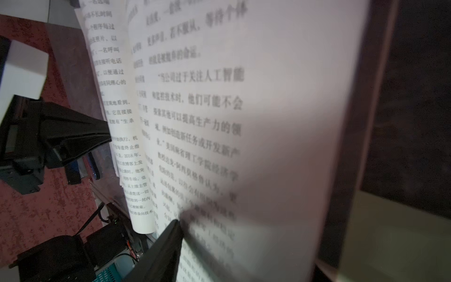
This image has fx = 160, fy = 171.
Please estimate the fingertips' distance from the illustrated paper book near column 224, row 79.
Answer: About 8.1 centimetres
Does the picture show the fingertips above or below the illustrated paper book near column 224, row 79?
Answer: Below
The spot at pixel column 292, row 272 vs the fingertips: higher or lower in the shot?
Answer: Lower
